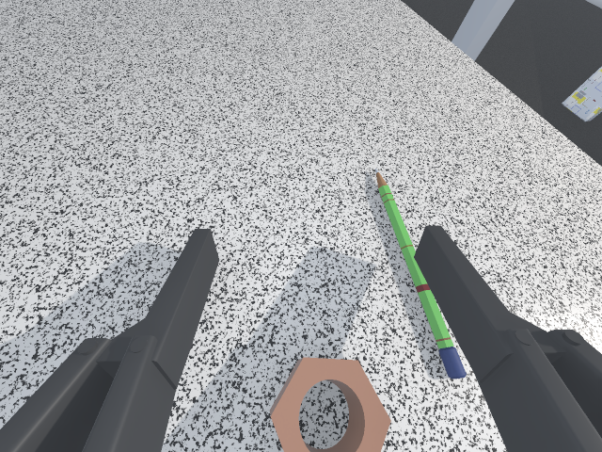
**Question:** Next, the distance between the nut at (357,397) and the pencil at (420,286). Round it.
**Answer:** 7 centimetres

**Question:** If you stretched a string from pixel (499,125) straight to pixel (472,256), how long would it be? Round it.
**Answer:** 16 centimetres

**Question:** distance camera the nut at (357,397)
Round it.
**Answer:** 10 centimetres

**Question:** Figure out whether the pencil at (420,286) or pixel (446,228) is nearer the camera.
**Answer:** the pencil at (420,286)

